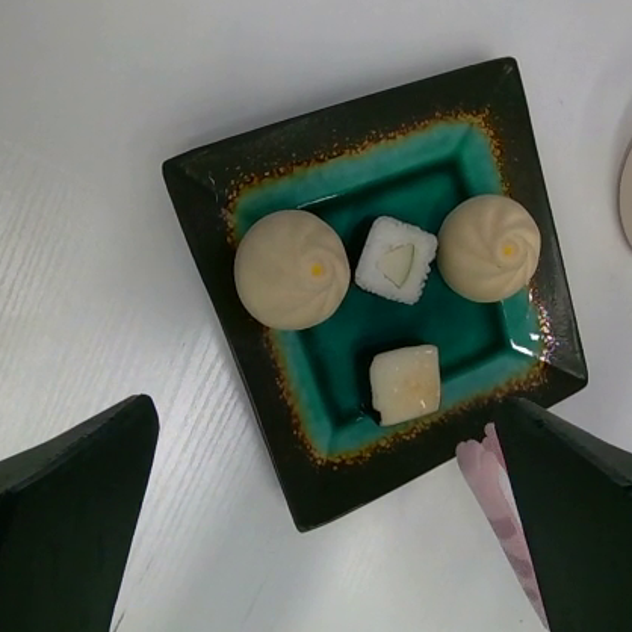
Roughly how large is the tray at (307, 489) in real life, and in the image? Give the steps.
True size ≈ 20.4 cm
Edges: (335, 107), (451, 455)
Size in pixels = √((451 - 335)² + (455 - 107)²) = 367 px
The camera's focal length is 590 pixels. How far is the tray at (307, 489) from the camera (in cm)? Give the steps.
Distance = focal length · true size / size in pixels = 590 · 20.4 / 367 = 32.8 cm
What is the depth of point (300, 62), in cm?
30.4
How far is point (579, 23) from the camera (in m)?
0.359
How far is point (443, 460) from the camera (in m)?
0.345
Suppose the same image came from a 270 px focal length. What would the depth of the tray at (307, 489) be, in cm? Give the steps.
Distance = focal length · true size / size in pixels = 270 · 20.4 / 367 = 15.0 cm
